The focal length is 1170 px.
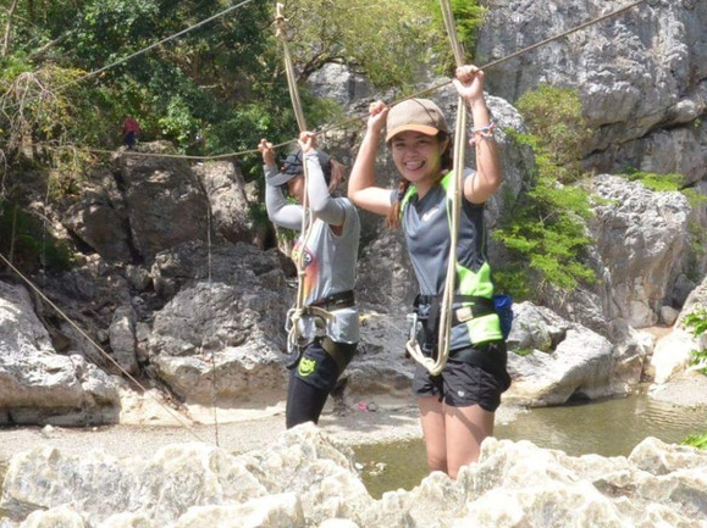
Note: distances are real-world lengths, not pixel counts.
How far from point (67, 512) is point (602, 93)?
57.8ft

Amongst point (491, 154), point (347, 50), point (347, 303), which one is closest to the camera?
point (491, 154)

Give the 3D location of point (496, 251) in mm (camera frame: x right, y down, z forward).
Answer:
(1856, -165, 15393)

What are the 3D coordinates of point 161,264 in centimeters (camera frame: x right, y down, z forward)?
(-225, 0, 1369)

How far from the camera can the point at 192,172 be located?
13990 millimetres

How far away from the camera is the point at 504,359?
3542 mm

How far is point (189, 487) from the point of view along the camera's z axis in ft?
9.62

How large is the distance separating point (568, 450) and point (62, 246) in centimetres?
655

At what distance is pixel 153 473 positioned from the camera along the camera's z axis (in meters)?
3.00

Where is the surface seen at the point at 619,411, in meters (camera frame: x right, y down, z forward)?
(2.90, 1.60, 13.09)

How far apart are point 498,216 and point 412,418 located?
430cm

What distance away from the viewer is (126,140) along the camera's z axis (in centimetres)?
1383

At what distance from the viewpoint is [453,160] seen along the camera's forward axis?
3789 mm

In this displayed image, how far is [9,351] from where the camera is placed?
11115 mm

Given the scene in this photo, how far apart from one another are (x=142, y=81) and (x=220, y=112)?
94 cm

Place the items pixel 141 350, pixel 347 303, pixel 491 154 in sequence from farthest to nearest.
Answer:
pixel 141 350 > pixel 347 303 > pixel 491 154

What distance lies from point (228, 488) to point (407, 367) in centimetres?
1001

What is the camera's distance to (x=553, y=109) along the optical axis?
59.5ft

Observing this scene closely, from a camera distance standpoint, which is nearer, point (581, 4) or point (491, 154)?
point (491, 154)

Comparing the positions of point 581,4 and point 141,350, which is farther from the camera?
point 581,4

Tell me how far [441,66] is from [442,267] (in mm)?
13014

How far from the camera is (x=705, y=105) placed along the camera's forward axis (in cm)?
2073

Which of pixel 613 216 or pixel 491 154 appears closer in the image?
pixel 491 154
